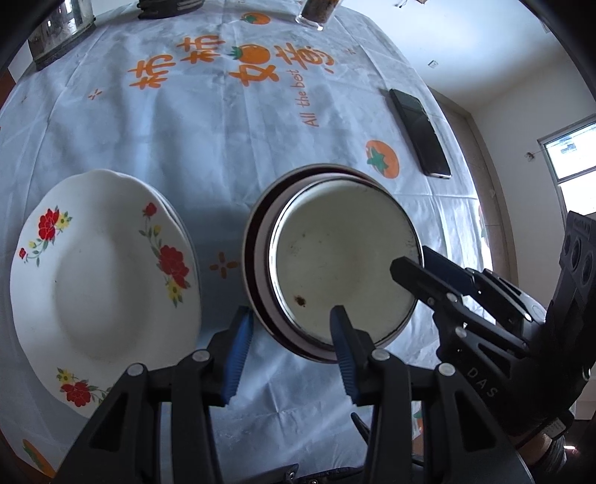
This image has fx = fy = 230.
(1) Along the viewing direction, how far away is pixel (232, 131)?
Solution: Close to 18.8 cm.
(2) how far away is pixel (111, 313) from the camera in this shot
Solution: Roughly 12.5 cm from the viewpoint.
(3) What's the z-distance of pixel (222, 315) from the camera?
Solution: 16.5 cm, roughly.
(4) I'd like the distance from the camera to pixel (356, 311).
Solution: 15.5 cm.
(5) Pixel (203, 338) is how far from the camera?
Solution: Its depth is about 15.7 cm.
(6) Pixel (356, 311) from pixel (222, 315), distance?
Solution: Looks like 10.0 cm.
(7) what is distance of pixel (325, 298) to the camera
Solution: Pixel (325, 298) sits about 15.9 cm away.
